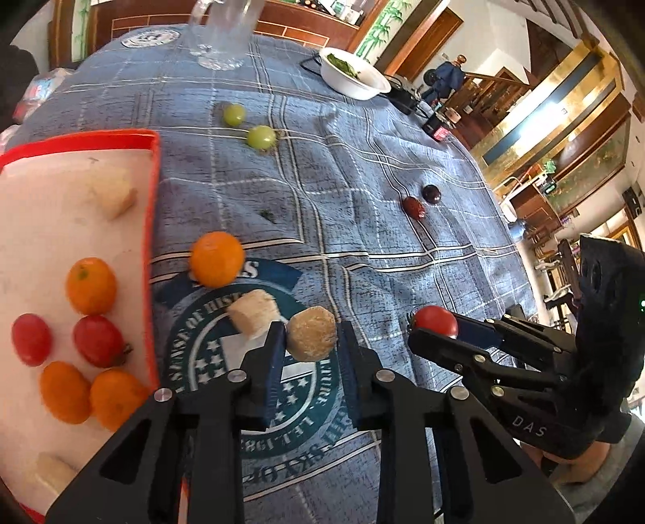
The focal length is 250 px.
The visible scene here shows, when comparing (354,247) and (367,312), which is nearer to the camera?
(367,312)

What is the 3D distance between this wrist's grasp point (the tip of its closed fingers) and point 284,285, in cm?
5.8

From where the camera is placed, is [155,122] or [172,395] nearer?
[172,395]

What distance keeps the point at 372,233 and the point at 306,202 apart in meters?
0.075

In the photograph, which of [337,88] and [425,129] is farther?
[425,129]

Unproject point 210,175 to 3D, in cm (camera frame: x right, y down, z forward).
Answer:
(-8.6, -7.7, 19.4)

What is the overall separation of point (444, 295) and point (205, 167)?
0.913ft

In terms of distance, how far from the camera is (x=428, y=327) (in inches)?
5.58

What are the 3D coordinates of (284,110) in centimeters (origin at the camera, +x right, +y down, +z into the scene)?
(-3.1, -18.7, 26.0)

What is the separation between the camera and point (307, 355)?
114mm

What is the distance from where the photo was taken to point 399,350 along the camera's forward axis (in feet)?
0.642

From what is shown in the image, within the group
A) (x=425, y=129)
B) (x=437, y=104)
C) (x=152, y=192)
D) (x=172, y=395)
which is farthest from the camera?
(x=437, y=104)

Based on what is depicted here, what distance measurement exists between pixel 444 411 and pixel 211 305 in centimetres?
14.4

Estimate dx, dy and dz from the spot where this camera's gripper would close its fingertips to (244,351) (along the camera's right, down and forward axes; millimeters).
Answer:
(-42, 21, 19)

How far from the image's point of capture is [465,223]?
35.3cm

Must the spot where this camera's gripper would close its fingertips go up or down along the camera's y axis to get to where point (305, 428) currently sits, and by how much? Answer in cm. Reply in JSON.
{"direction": "down", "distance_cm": 7.6}

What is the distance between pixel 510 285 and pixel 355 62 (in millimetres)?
526

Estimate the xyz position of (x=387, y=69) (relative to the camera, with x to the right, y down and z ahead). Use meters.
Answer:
(0.404, -1.015, 0.954)

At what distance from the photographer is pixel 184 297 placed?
146mm

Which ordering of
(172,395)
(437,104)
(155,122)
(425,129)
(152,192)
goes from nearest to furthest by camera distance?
(172,395) < (152,192) < (155,122) < (425,129) < (437,104)

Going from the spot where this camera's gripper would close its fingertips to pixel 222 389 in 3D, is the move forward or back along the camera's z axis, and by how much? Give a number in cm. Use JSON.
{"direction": "back", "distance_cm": 6.0}

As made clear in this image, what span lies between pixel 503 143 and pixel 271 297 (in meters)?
2.498

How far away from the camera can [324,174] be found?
0.237m

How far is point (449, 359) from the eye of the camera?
0.117 m

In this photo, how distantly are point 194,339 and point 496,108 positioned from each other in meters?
4.193

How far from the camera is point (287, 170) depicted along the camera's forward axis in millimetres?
236

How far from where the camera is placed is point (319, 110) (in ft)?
0.905
